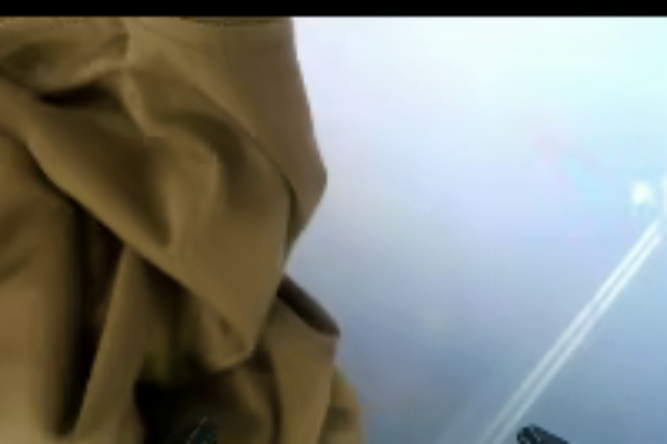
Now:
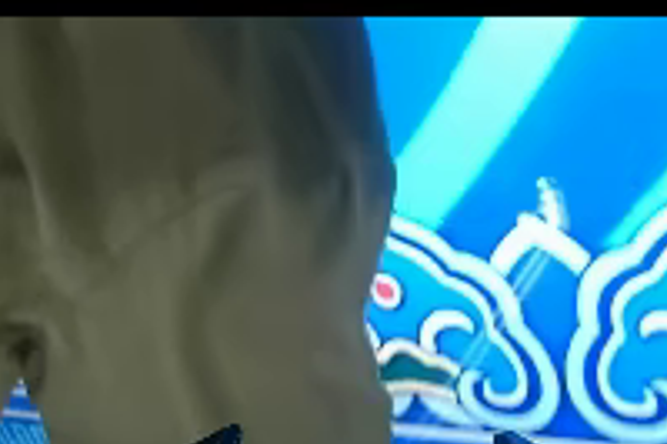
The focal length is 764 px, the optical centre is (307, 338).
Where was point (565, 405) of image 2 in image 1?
out of view
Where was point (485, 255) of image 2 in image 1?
out of view
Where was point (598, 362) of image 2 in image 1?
out of view
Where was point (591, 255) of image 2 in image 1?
out of view
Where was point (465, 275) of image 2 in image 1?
out of view
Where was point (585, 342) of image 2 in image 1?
out of view
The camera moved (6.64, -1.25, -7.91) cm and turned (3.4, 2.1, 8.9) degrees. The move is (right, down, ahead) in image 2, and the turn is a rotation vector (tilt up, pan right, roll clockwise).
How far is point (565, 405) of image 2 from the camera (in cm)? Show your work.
Match in image 1: out of view, so can't triangulate
Estimated depth ≈ 24.1 cm
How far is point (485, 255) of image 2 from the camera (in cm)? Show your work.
Match in image 1: out of view, so can't triangulate
Estimated depth ≈ 22.5 cm
